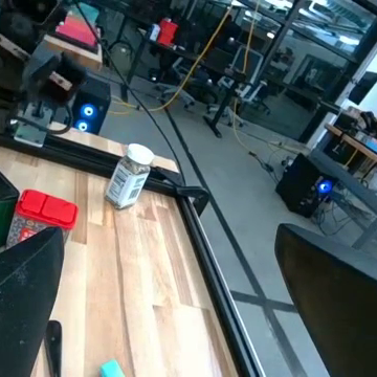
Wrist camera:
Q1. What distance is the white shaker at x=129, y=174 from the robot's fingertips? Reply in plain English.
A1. About 44.8 cm from the white shaker at x=129, y=174.

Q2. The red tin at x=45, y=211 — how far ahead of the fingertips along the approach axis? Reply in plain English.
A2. 24.3 cm from the fingertips.

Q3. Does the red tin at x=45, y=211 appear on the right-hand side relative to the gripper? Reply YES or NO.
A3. NO

